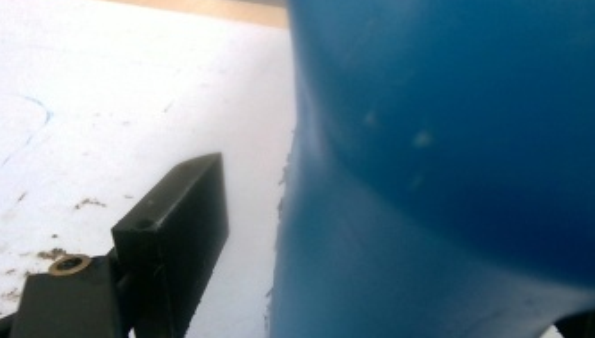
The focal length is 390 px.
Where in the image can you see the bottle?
[476,131]

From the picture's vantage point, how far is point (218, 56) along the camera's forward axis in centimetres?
35.0

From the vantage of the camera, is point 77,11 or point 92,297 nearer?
point 92,297

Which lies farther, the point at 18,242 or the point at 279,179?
the point at 279,179

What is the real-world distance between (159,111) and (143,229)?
0.704ft

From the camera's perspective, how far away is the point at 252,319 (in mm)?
166

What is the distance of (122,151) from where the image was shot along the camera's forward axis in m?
0.24

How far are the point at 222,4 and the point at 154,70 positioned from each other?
18.1 centimetres

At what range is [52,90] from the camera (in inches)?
11.18

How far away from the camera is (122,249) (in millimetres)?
79

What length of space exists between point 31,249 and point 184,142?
101mm

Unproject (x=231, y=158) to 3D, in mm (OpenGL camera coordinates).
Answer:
(-41, 7, -245)

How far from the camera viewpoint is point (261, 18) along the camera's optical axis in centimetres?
43.8

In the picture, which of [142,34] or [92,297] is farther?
[142,34]

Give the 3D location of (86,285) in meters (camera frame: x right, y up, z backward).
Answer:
(-0.038, -0.021, -0.071)

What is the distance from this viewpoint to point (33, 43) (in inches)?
13.20

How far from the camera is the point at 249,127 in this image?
10.67 inches

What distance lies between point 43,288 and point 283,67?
0.30m
